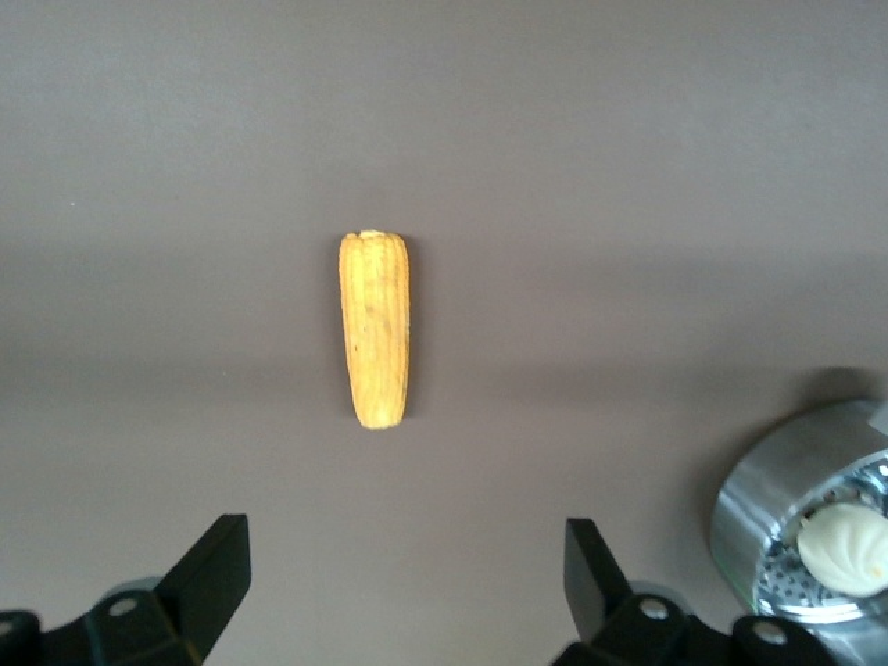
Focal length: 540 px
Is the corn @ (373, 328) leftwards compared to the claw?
yep
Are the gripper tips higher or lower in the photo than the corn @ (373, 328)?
lower
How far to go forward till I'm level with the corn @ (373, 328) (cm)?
~23.7 cm
